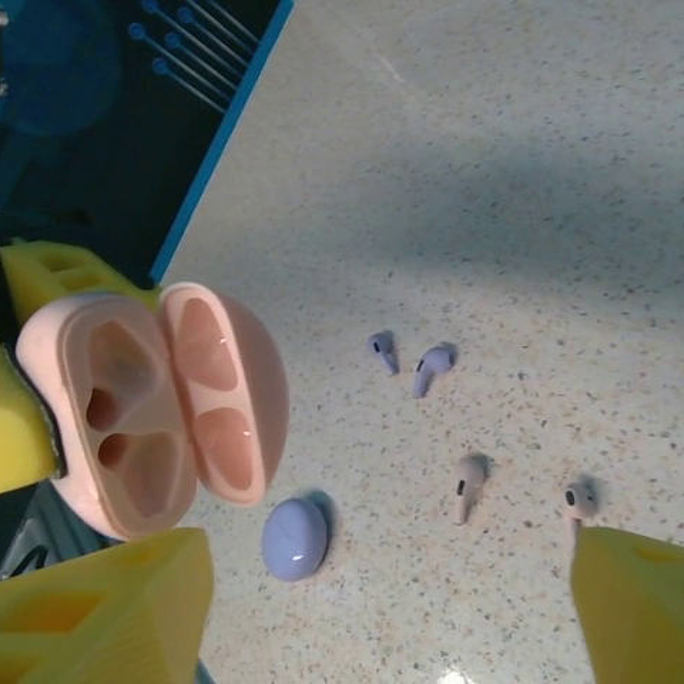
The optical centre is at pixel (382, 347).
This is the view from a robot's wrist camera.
- Work out the vector from the gripper's fingertips to the tiny earbud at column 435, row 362, giving x, y, z in m along the camera axes x right, y down, z forward.
= (0.029, -0.026, 0.227)
